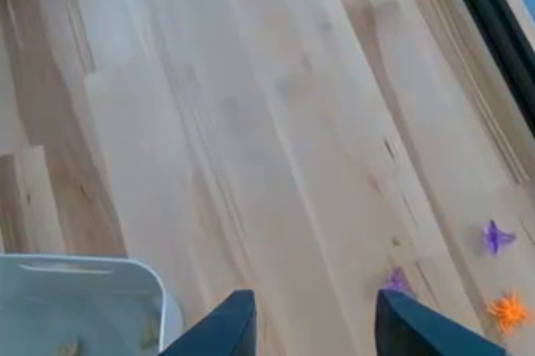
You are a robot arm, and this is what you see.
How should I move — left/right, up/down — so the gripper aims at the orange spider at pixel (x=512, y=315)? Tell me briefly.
About 15.4 cm right and 13.0 cm down.

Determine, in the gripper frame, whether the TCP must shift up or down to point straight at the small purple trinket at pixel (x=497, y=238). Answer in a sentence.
Shift down.

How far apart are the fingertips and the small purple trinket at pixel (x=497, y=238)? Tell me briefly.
30.2 cm from the fingertips.

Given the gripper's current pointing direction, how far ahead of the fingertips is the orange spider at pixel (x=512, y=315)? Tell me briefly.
Around 21.6 cm forward.

